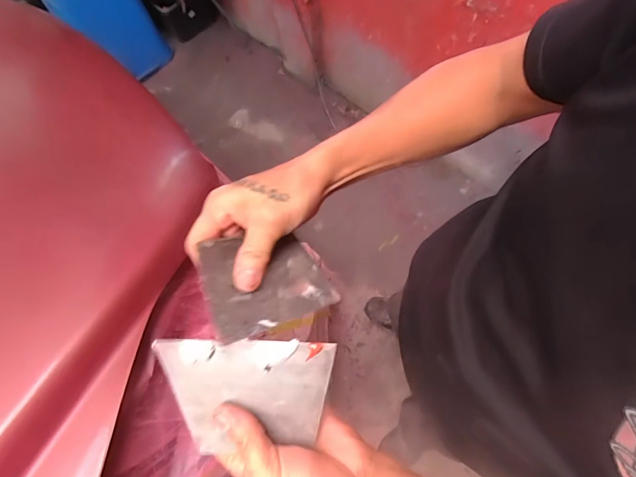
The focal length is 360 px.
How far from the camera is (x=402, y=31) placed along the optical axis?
1348 millimetres

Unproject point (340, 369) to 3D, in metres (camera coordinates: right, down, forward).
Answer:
(0.082, 0.477, 1.302)

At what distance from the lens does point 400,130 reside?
0.342 meters

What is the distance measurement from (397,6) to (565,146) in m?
1.237

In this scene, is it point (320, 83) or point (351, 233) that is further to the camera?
point (320, 83)

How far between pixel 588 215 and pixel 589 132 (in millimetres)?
53

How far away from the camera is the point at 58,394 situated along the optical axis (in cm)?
43.5

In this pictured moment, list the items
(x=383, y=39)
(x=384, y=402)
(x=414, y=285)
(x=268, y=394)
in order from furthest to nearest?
1. (x=383, y=39)
2. (x=384, y=402)
3. (x=414, y=285)
4. (x=268, y=394)

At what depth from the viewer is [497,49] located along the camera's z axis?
1.115ft

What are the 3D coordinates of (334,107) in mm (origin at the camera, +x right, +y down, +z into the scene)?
(85, -662, 1809)

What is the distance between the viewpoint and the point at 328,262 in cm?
147.1

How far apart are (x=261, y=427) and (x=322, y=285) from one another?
0.126 meters

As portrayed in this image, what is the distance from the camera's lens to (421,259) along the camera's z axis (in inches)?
18.45

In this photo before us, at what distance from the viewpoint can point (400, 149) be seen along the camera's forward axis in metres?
0.353

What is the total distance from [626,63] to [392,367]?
1240 millimetres

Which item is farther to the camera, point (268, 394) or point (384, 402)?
point (384, 402)

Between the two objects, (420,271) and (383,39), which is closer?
(420,271)

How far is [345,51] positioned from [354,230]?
0.734 meters

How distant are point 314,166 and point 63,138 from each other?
46.6 centimetres

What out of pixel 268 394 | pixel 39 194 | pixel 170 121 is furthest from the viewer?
pixel 170 121

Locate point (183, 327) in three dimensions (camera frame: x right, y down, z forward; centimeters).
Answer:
(-21.7, 14.4, 57.5)

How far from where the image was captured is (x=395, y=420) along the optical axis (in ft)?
4.022

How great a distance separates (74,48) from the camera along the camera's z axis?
2.445 ft
